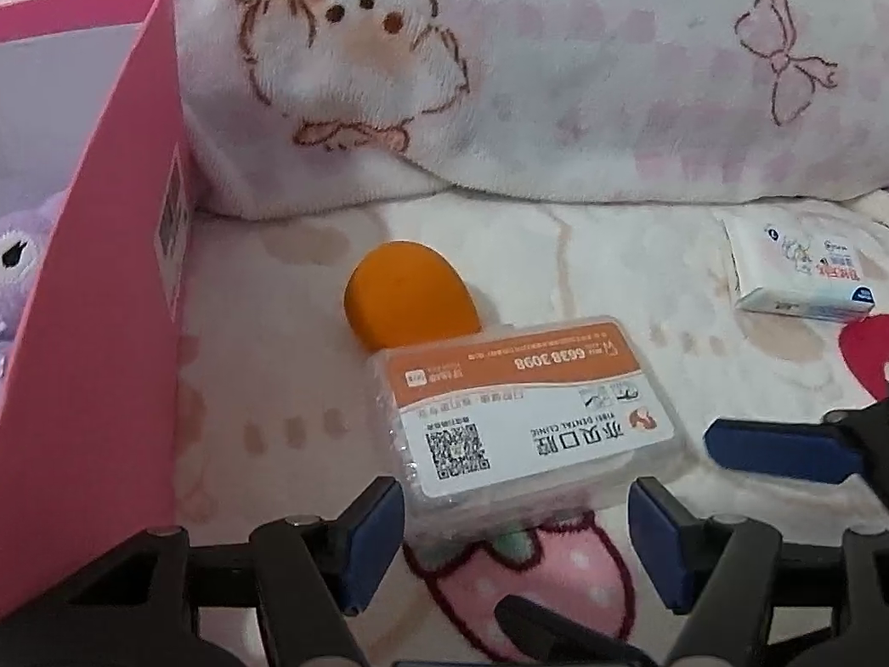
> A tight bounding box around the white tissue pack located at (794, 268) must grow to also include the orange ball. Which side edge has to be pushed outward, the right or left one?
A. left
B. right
A.
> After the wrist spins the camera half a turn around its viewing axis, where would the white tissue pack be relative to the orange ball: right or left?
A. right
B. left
B.
